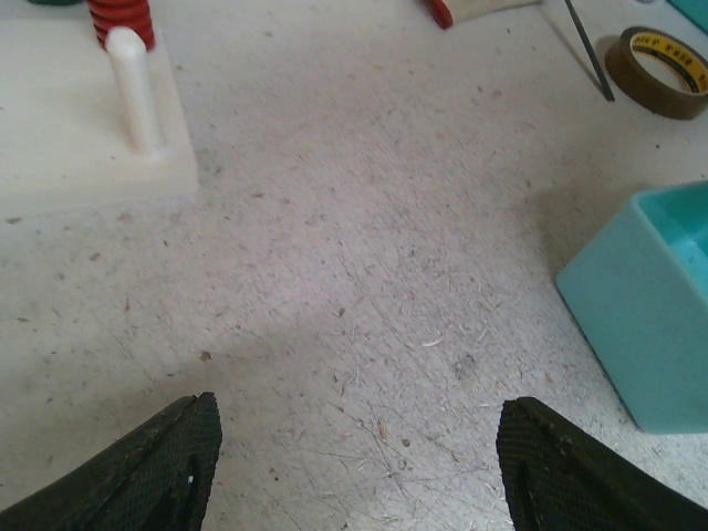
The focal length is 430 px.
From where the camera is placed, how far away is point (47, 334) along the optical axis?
0.573ft

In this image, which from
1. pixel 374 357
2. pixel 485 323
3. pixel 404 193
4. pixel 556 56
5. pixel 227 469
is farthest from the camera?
pixel 556 56

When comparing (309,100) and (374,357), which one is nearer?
(374,357)

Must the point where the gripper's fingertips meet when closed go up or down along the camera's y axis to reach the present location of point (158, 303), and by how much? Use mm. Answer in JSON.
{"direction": "up", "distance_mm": 19}

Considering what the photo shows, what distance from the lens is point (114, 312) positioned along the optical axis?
0.18 meters

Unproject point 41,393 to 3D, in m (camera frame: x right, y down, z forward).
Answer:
(-0.124, 0.047, 0.165)

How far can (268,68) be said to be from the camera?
28.0 centimetres

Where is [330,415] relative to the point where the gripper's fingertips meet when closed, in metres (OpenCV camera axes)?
(-0.014, 0.029, 0.091)

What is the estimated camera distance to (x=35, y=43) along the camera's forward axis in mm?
227

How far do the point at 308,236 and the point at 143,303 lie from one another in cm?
8.4

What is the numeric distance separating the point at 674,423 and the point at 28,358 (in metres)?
0.28

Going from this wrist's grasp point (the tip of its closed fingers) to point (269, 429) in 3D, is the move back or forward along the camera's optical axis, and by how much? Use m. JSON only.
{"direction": "forward", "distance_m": 0.082}

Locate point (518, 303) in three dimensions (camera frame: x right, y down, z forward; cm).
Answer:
(8.6, 1.8, 23.6)

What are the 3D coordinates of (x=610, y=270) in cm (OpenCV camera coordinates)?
(12.1, 0.0, 20.7)

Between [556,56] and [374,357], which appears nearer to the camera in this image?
[374,357]

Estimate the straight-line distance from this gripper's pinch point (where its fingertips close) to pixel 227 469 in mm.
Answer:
99

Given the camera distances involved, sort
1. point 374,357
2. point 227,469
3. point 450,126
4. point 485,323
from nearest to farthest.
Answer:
1. point 227,469
2. point 374,357
3. point 485,323
4. point 450,126

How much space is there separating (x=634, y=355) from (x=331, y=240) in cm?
16.0

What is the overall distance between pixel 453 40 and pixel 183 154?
0.24m

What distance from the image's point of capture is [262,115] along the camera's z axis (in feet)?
0.85

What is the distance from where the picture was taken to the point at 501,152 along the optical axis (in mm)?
293

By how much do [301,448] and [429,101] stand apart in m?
0.24

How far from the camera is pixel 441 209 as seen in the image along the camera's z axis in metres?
0.26

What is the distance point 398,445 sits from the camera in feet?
0.61

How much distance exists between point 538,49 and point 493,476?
0.35 metres

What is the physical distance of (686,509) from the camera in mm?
55
